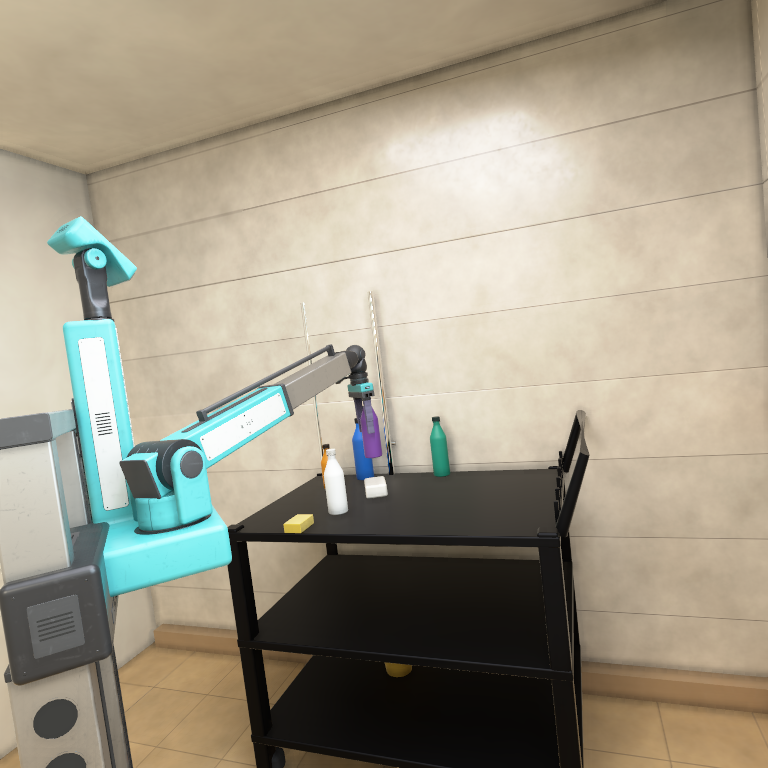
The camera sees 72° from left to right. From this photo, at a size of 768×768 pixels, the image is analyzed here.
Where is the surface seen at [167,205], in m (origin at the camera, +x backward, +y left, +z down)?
(-2.513, 1.032, -0.851)

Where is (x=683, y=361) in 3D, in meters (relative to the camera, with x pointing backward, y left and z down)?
(-1.857, -1.055, -0.079)

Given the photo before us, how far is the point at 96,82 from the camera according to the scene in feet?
6.048

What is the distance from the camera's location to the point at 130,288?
8.665ft

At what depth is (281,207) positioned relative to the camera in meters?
2.314

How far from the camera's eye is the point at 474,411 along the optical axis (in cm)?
212.5

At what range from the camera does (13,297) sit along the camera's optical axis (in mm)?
2258

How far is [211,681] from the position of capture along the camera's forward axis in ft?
7.863

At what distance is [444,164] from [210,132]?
1.081 m

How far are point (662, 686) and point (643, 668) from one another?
0.083m

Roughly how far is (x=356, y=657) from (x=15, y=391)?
179.0 cm

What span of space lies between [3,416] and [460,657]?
2.017 m

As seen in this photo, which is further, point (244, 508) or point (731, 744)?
point (244, 508)

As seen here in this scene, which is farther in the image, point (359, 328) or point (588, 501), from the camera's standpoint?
point (359, 328)

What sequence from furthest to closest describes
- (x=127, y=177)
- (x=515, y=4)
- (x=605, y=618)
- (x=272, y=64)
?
(x=127, y=177) > (x=605, y=618) > (x=272, y=64) > (x=515, y=4)

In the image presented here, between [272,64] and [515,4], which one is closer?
[515,4]

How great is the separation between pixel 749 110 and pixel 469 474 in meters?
1.561

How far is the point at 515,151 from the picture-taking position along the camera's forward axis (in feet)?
6.453

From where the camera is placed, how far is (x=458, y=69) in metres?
2.003

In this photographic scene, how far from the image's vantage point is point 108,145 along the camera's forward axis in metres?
2.355

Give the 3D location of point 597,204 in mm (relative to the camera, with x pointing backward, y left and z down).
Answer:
(-1894, -767, -645)

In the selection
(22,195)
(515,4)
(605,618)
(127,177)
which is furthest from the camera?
(127,177)

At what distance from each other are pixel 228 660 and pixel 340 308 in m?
1.778
